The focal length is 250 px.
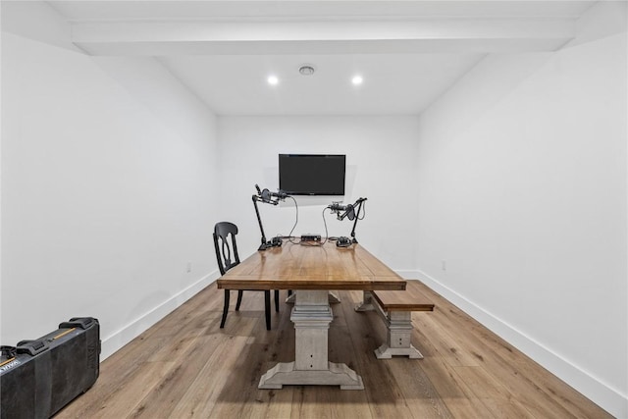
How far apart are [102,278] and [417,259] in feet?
12.3

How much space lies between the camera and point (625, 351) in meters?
1.34

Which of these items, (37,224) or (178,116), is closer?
(37,224)

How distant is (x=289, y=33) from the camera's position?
165 centimetres

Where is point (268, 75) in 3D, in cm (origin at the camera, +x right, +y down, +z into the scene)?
(-49, -145, 268)

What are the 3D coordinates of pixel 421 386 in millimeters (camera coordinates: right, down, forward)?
(673, 1106, 1553)

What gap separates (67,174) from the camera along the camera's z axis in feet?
5.31

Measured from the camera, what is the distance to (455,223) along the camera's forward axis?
288 cm

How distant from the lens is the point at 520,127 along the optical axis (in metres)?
2.00

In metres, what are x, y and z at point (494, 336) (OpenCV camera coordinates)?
(1.57, 1.10, 2.16)

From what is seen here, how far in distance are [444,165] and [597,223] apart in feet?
5.80

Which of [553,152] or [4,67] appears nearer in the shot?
[4,67]

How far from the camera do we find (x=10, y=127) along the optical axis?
1.34 metres

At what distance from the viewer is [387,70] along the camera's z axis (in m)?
2.59

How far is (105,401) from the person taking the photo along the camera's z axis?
4.66 ft

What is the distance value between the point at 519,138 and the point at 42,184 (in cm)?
336

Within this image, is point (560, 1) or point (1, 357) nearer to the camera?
point (1, 357)

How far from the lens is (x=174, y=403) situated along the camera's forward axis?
55.4 inches

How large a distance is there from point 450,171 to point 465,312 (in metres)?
1.59

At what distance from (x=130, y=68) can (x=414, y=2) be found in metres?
2.28

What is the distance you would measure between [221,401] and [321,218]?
268 cm

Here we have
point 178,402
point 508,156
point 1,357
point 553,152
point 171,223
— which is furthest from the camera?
point 171,223

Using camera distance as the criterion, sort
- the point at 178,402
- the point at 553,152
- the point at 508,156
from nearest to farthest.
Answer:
the point at 178,402 → the point at 553,152 → the point at 508,156
